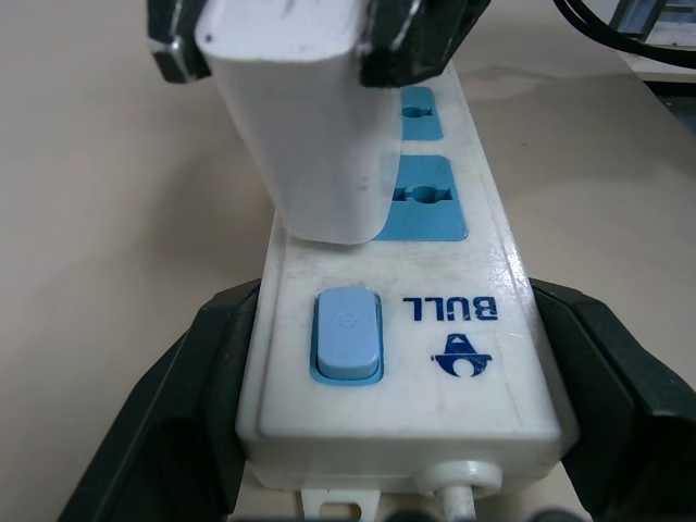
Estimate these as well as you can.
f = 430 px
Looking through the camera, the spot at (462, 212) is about 10.1 centimeters away.
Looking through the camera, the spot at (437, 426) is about 6.8 centimeters away.
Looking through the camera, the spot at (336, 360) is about 7.3 centimeters away.
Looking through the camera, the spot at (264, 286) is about 8.8 centimeters away.
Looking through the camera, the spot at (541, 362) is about 7.6 centimeters away.
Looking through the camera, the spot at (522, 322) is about 8.1 centimeters away.
